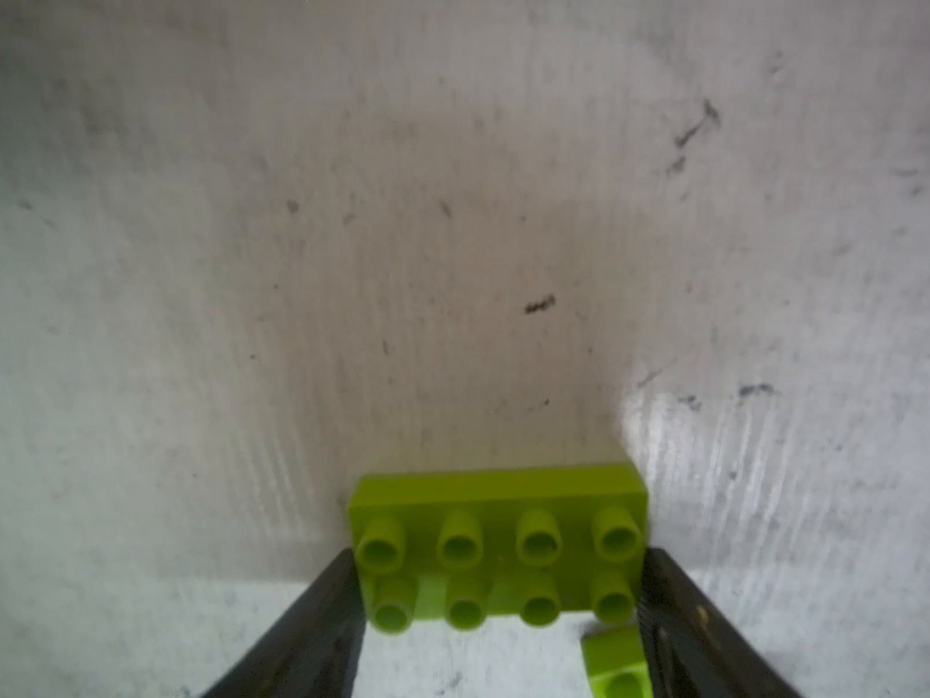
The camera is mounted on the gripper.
Q: Is the small green square brick at <615, 662> left or right of the gripper, and by how much, in centimetres? Just the number. Count right as positive.
A: 2.8
Q: The lime-green brick at <479, 544>: how do the jaws need to move on all three axes to get there, in centimetres? Just the number. Use signs: + is right and up and forward.
A: (-0.5, 1.9, -0.9)
